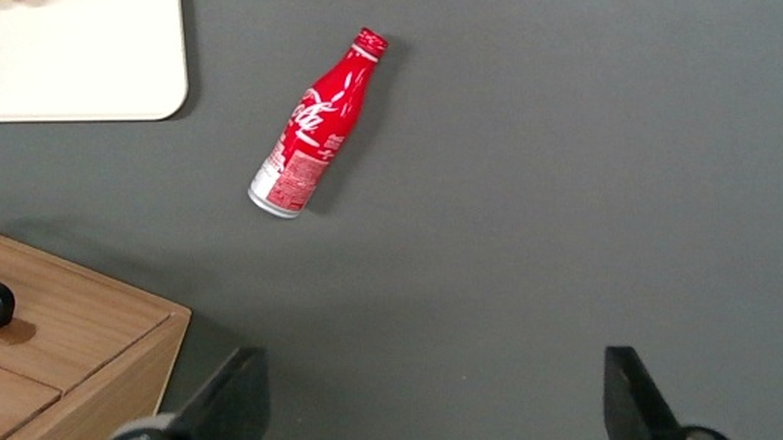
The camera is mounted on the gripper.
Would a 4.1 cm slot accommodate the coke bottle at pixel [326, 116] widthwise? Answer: no
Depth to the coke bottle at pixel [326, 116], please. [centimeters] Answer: Roughly 50 cm.
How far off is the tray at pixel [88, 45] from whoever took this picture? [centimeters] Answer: Somewhere near 54 cm.
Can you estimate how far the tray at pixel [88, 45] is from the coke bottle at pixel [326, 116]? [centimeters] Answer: 25 cm
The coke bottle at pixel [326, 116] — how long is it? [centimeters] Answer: Roughly 19 cm.
